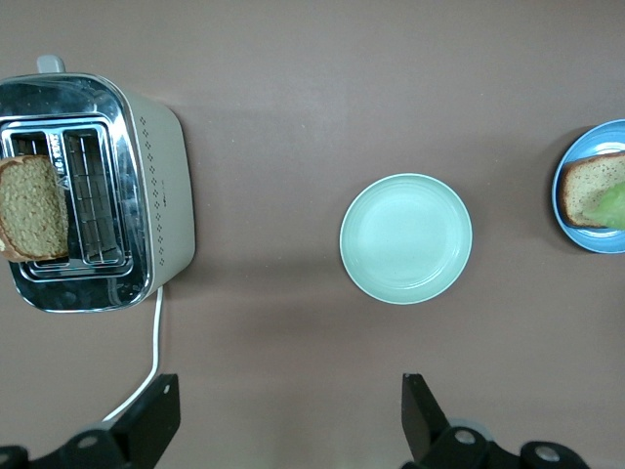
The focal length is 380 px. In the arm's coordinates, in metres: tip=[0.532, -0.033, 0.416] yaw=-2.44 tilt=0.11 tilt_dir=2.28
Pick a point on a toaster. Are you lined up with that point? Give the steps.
Toaster: pixel (113, 144)
Where the gripper would land: (308, 224)
Offset right in the picture ~ -0.191 m
Offset up in the picture ~ 0.116 m
Picture right, in the arm's axes = (cos(yaw), sin(yaw)) = (cos(-2.44), sin(-2.44)) = (-0.764, -0.645)
Picture up, in the arm's axes = (-sin(yaw), cos(yaw)) = (0.645, -0.764)
Move = offset right * picture right + offset up * picture up = -0.191 * (-0.764, -0.645) + 0.116 * (0.645, -0.764) = (0.221, 0.035) m
Goal = tip + move = (0.532, -0.033) + (0.221, 0.035) = (0.753, 0.002) m
Length of the move = sqrt(0.221**2 + 0.035**2) = 0.224 m
Lined up (within 0.02 m)? 0.224 >= 0.02, so no
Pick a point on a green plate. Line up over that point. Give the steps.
Green plate: pixel (406, 234)
Where the gripper would land: (308, 224)
Offset right in the picture ~ 0.150 m
Offset up in the picture ~ -0.018 m
Picture right, in the arm's axes = (cos(yaw), sin(yaw)) = (cos(-2.44), sin(-2.44)) = (-0.764, -0.645)
Picture up, in the arm's axes = (-sin(yaw), cos(yaw)) = (0.645, -0.764)
Move = offset right * picture right + offset up * picture up = 0.150 * (-0.764, -0.645) + (-0.018) * (0.645, -0.764) = (-0.126, -0.083) m
Goal = tip + move = (0.532, -0.033) + (-0.126, -0.083) = (0.406, -0.116) m
Length of the move = sqrt((-0.126)**2 + (-0.083)**2) = 0.151 m
Lined up before moving (within 0.02 m)? 0.151 >= 0.02, so no
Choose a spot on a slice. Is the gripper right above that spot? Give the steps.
Slice: pixel (33, 210)
Where the gripper would land: (308, 224)
Offset right in the picture ~ -0.274 m
Offset up in the picture ~ 0.051 m
Picture right, in the arm's axes = (cos(yaw), sin(yaw)) = (cos(-2.44), sin(-2.44)) = (-0.764, -0.645)
Picture up, in the arm's axes = (-sin(yaw), cos(yaw)) = (0.645, -0.764)
Move = offset right * picture right + offset up * picture up = -0.274 * (-0.764, -0.645) + 0.051 * (0.645, -0.764) = (0.242, 0.138) m
Goal = tip + move = (0.532, -0.033) + (0.242, 0.138) = (0.774, 0.105) m
Length of the move = sqrt(0.242**2 + 0.138**2) = 0.279 m
Lined up (within 0.02 m)? 0.279 >= 0.02, so no
